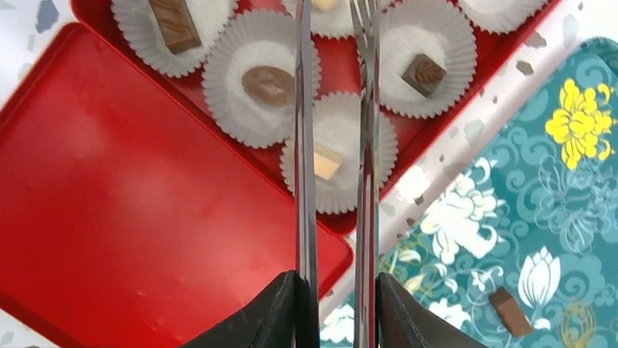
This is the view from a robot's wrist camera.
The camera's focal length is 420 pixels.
The red lid located at (136, 231) - right of the hand or not?
Answer: No
The brown bar located at (167, 2), left of the hand or right of it?
Answer: The answer is left.
The brown bar located at (167, 2) is how far from the camera?
Answer: About 258 millimeters.
